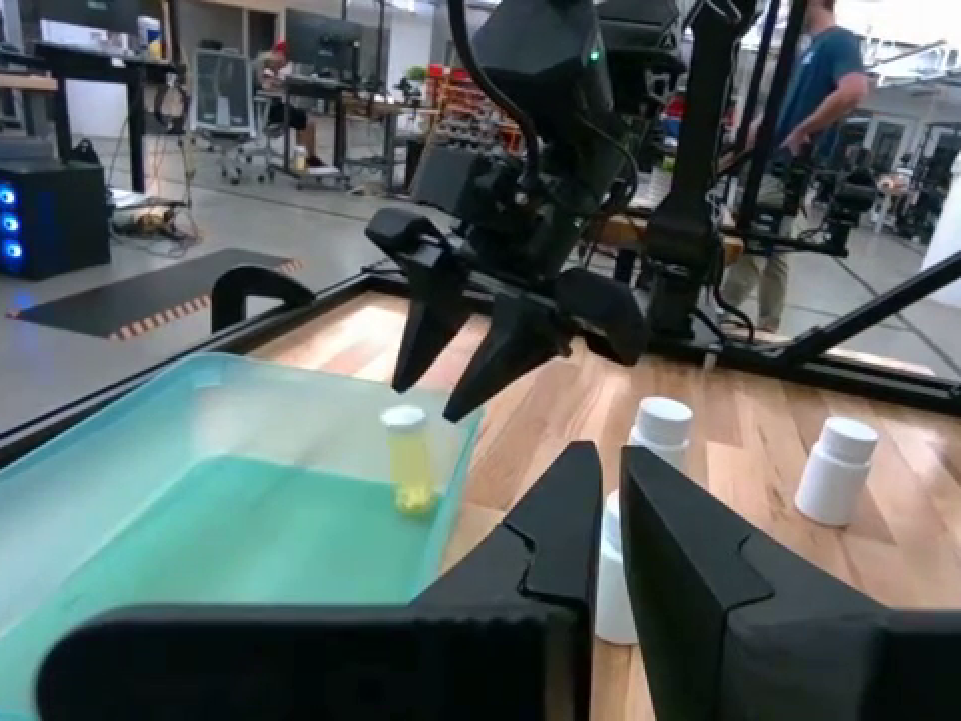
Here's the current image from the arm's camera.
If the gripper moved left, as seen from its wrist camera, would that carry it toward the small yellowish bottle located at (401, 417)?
Yes

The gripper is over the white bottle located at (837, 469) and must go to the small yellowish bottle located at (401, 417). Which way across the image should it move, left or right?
Left

